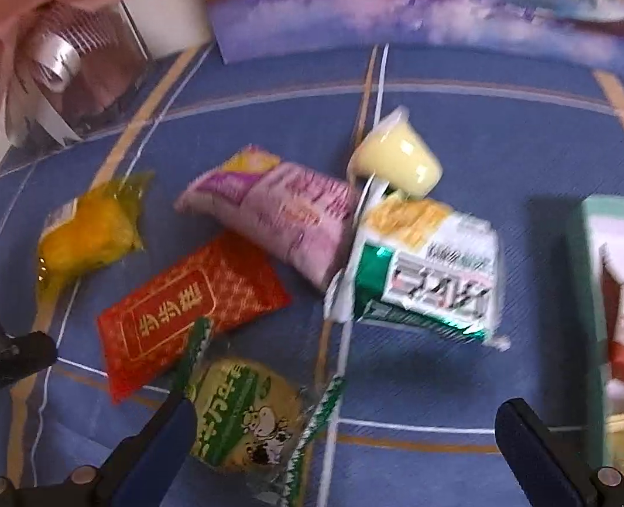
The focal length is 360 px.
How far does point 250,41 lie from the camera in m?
0.301

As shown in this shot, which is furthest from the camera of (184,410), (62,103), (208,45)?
(208,45)

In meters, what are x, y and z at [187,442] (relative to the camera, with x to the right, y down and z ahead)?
(-0.039, 0.055, 0.093)

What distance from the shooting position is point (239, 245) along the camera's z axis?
0.636ft

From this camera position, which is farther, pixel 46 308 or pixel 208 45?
pixel 208 45

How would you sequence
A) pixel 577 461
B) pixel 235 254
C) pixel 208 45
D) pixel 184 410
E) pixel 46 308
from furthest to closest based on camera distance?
pixel 208 45 → pixel 46 308 → pixel 235 254 → pixel 184 410 → pixel 577 461

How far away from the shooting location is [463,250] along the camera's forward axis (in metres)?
0.137

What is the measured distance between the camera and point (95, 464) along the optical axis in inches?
6.08

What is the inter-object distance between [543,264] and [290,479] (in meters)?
0.155

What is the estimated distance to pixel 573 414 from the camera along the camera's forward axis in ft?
0.373

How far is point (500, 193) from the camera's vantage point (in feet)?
0.582

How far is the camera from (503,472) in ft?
0.367

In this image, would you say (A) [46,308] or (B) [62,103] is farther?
(B) [62,103]

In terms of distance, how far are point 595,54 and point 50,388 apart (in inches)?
20.01

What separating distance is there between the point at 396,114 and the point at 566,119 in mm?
141

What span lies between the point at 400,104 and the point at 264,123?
3.87 inches

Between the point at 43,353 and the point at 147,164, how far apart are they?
0.182m

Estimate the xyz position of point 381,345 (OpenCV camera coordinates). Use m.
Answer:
(0.031, 0.041, 0.154)

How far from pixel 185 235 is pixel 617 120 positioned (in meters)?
0.322

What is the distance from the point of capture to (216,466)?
0.409 feet

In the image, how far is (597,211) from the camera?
5.20 inches

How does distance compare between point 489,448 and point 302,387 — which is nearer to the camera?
point 489,448

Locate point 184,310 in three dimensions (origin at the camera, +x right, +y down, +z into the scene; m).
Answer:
(-0.067, 0.028, 0.178)
